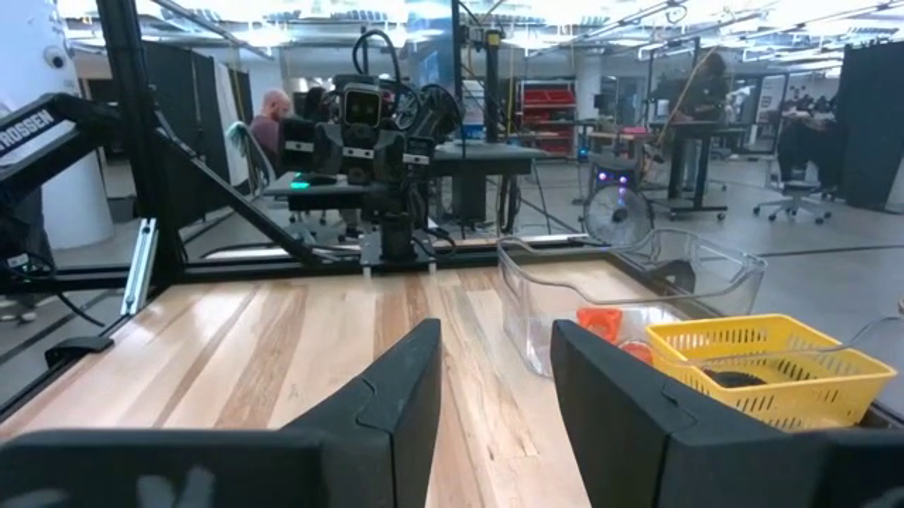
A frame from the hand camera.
To be level with the yellow basket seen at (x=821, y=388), the gripper must still advance 7.5 inches.
The side offset from the fingertips to the yellow basket works out to 10.5 inches to the right.
